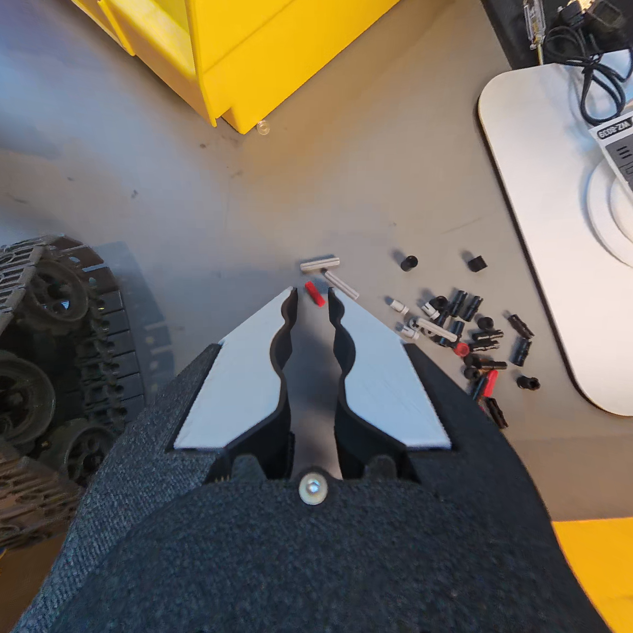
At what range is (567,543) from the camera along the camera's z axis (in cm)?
12.5

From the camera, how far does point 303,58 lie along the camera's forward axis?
6.03 inches

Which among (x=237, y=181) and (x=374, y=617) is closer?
(x=374, y=617)

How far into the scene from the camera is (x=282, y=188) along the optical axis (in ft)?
0.539

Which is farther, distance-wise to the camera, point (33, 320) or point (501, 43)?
point (501, 43)

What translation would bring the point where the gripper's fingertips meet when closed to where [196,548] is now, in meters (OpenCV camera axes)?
(-0.020, 0.053, -0.109)

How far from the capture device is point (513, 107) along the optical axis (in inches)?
6.83

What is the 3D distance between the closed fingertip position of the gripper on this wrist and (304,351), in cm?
3.5

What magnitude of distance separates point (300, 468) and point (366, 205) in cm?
15.8

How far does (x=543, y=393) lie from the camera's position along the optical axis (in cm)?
15.5

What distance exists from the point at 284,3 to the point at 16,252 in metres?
0.154

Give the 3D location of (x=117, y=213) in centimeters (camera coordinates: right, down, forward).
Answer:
(-11.8, -6.1, 15.8)

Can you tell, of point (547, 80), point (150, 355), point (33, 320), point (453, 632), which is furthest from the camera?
point (547, 80)

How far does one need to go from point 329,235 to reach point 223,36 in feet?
0.315

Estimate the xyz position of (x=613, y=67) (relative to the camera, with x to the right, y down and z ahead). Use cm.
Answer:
(20.2, -16.9, 18.0)

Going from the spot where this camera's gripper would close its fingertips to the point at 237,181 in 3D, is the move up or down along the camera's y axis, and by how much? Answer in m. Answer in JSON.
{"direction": "up", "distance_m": 0.069}

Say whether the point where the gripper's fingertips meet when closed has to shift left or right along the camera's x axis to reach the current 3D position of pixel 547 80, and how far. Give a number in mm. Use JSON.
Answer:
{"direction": "right", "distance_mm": 154}

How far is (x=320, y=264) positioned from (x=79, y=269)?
12.8 centimetres

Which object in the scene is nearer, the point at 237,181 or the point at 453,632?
the point at 453,632

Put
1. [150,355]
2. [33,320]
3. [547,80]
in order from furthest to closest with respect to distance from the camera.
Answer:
[547,80], [150,355], [33,320]

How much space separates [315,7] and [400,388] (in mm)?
185

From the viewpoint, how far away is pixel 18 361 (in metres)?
0.096

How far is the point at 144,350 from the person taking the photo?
0.487ft

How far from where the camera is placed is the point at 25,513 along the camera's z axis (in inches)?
3.54

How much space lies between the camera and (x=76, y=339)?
5.48 inches

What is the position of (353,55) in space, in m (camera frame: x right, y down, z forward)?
(0.025, -0.176, 0.178)
